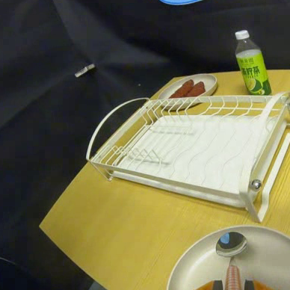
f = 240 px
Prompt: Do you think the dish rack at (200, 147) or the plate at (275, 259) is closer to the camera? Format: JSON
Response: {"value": "plate"}

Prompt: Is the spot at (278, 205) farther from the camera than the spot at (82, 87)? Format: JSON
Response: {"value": false}

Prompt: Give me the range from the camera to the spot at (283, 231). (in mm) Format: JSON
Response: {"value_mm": 263}

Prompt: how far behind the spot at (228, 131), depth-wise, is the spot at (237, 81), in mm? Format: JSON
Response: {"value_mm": 191}

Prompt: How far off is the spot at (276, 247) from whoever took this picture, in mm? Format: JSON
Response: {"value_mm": 243}

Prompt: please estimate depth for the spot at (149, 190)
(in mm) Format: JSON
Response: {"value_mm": 495}

